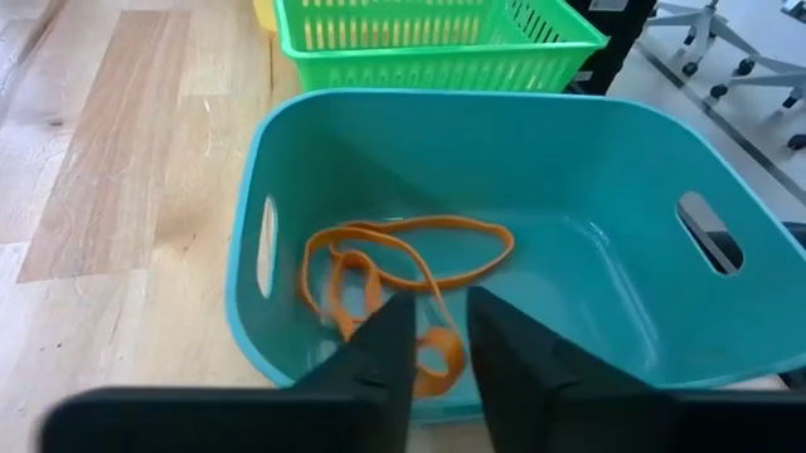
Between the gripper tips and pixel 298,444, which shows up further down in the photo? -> Pixel 298,444.
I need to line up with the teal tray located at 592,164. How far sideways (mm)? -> Right by 64mm.
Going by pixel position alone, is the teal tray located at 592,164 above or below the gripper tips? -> Above.
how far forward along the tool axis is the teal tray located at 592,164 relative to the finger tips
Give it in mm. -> 65mm.
